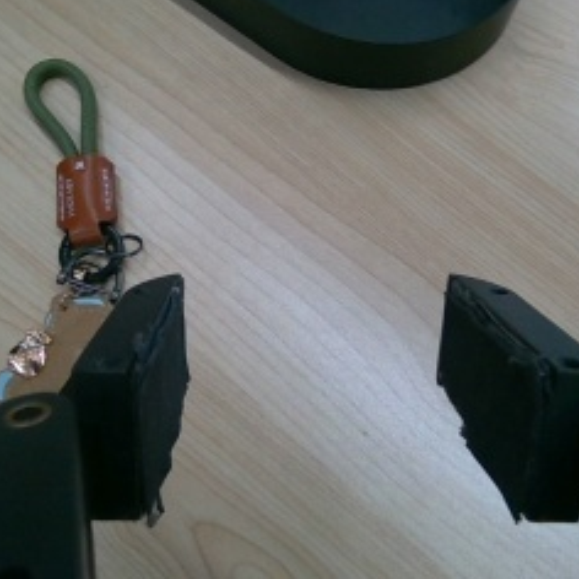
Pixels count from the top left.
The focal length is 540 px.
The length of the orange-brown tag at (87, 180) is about 0.04 m.
